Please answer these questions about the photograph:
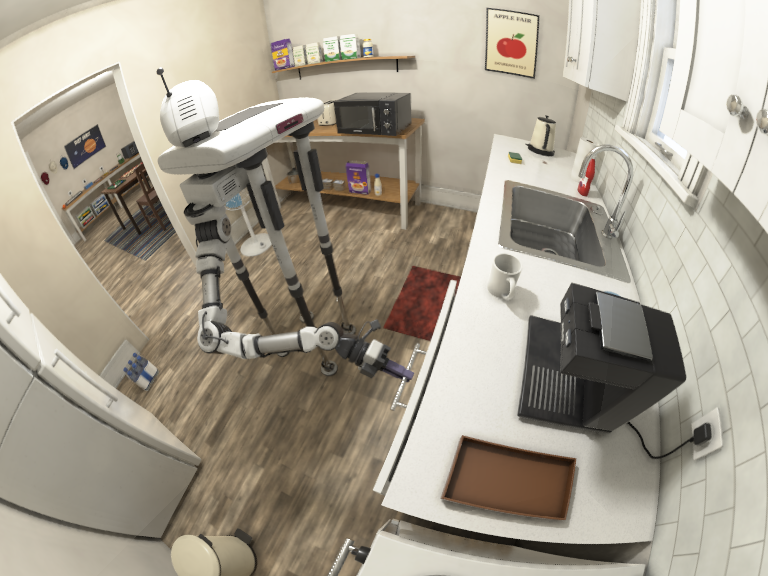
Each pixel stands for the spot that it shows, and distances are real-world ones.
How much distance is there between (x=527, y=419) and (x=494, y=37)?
236.6 centimetres

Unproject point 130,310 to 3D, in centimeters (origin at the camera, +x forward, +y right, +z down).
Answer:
(201.8, -240.1, 21.3)

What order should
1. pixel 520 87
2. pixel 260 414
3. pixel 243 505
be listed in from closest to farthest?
1. pixel 243 505
2. pixel 260 414
3. pixel 520 87

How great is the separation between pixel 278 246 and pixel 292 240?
1629mm

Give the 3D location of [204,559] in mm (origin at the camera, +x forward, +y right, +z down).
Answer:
(602, -682, 1031)

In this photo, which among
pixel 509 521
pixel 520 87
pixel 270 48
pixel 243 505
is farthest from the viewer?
pixel 270 48

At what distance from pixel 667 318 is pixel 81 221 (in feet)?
22.009

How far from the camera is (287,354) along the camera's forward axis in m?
1.682

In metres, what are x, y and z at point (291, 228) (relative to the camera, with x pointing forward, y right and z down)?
(2.626, -0.876, -0.564)

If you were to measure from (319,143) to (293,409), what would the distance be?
8.283 ft

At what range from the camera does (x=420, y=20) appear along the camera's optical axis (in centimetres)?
155.4

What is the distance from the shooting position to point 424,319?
5.975ft

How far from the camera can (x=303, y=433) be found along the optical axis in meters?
1.355

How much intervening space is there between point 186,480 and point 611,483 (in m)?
1.777

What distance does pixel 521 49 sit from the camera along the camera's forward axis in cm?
145.1

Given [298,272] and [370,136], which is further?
[298,272]

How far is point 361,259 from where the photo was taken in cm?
225.4

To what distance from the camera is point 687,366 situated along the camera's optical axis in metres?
0.390

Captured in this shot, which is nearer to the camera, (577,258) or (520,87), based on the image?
(577,258)

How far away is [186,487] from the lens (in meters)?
1.050

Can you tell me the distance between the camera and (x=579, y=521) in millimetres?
339

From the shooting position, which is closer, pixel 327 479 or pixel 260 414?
pixel 327 479

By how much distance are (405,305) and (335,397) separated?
75.2 centimetres
